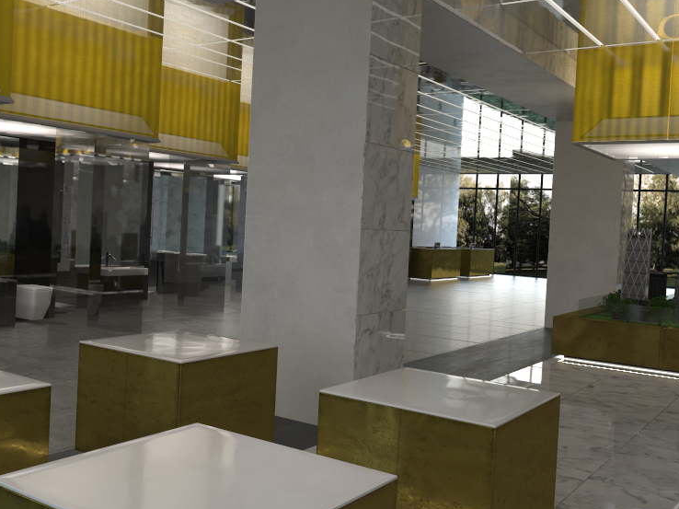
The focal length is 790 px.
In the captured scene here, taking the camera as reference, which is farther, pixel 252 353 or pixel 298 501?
pixel 252 353

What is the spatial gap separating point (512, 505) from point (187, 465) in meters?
2.79

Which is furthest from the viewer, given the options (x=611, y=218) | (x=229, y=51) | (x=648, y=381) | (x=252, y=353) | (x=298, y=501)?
(x=611, y=218)

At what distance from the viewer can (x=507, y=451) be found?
563 centimetres

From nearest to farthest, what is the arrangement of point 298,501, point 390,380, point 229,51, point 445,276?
point 298,501
point 390,380
point 229,51
point 445,276

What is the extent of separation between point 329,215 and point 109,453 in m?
5.83

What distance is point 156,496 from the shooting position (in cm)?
339

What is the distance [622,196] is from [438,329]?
575cm

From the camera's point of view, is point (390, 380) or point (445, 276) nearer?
point (390, 380)

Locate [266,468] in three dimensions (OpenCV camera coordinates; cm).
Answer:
(-37, 107, 397)

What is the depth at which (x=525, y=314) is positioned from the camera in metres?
25.4

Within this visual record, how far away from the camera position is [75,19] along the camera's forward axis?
42.7 ft

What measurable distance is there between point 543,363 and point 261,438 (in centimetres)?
929

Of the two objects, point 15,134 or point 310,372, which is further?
point 15,134

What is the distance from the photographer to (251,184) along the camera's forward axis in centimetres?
998

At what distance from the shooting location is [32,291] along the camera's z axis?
50.2 feet

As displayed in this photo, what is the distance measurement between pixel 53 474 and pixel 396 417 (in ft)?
9.12

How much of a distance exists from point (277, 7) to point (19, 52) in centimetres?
490

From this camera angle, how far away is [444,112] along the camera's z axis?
80.4 feet

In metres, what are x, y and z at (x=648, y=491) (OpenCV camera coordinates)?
(2.83, 2.25, 8.33)

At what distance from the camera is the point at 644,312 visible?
16.2 meters

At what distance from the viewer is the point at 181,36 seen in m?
14.8

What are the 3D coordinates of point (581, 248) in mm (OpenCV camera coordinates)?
(5978, -157, 21820)
